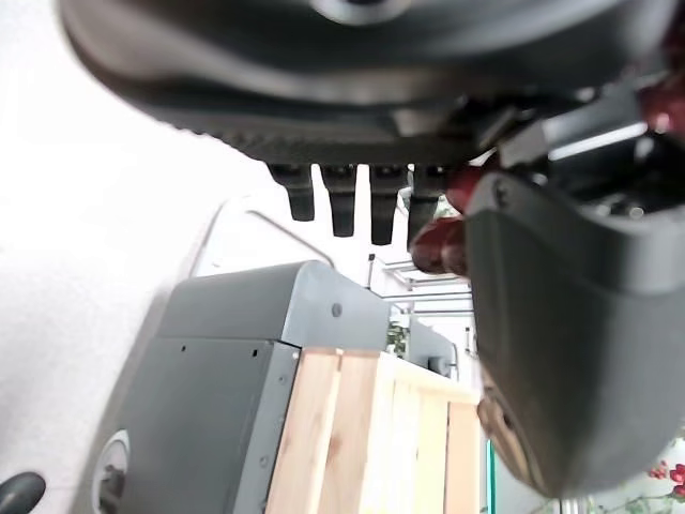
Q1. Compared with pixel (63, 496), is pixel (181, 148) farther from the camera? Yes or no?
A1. Yes

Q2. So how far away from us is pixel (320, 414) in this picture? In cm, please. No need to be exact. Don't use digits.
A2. Forty centimetres

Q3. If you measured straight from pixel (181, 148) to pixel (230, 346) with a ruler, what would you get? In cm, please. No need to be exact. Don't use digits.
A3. Fifty-one centimetres

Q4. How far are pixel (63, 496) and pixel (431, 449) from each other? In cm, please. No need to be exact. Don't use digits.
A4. Sixty-five centimetres

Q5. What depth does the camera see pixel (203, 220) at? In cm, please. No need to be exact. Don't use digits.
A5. Seventy-seven centimetres

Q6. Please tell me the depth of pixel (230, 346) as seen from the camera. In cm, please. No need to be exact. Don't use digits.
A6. Forty-eight centimetres

